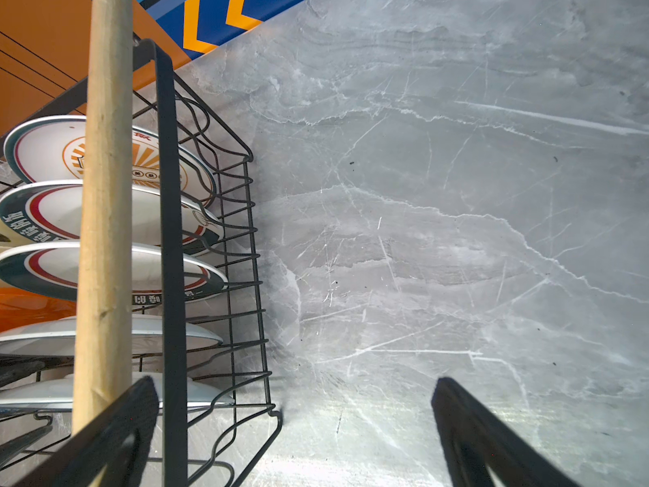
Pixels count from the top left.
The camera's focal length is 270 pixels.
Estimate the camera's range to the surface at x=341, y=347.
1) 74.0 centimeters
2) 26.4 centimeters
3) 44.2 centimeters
2) 26.4 centimeters
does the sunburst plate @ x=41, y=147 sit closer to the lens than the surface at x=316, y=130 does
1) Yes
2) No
1) Yes
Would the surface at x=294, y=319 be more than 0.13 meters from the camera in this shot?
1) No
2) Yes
2) Yes
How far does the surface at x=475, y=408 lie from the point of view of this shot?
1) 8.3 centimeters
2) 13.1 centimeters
1) 8.3 centimeters
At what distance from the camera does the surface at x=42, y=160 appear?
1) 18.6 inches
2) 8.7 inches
2) 8.7 inches
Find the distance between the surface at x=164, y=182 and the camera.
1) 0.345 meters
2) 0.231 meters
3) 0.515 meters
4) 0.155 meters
4) 0.155 meters
